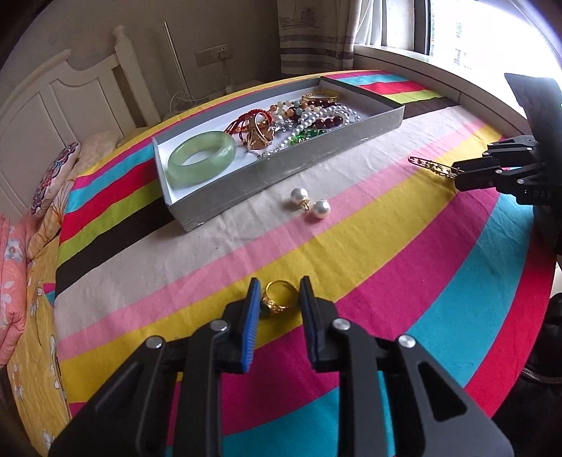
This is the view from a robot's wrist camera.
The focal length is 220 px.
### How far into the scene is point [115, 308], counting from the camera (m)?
about 0.133 metres

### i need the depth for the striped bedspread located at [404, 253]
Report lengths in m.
about 0.134 metres

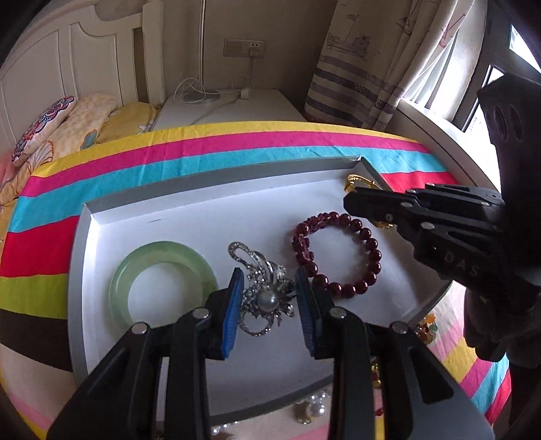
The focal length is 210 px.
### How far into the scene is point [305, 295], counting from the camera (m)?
about 0.092 metres

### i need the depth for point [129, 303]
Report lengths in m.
about 0.117 metres

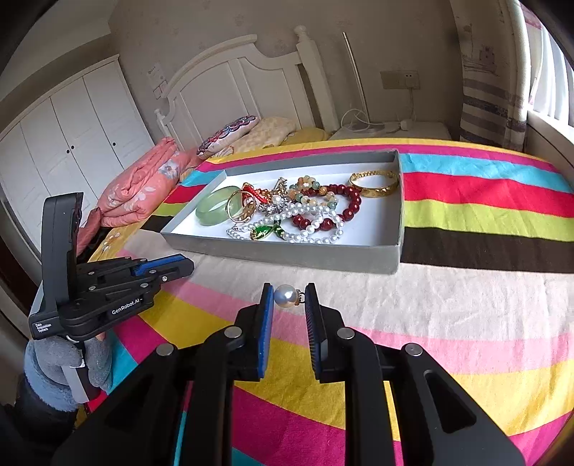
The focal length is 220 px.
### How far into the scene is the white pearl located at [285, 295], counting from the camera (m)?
about 0.123 metres

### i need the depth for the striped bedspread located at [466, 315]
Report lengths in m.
about 0.108 metres

